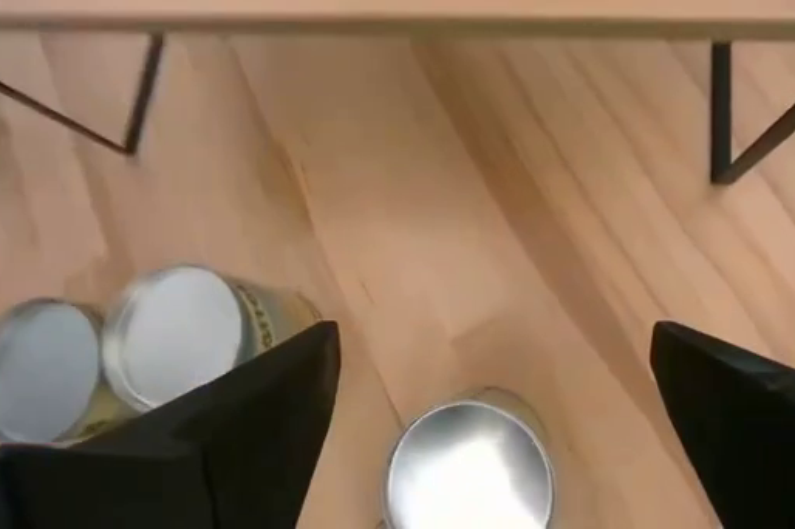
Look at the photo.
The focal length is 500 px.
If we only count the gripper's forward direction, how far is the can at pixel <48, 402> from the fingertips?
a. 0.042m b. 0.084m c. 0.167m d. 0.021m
b
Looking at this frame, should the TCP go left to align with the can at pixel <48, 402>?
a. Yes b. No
a
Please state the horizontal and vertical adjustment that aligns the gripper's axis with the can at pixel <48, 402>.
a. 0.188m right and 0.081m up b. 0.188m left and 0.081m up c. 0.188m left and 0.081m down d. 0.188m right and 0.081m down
c
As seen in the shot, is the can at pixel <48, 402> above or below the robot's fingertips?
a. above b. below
b
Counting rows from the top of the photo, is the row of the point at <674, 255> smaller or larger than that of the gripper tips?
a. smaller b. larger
a
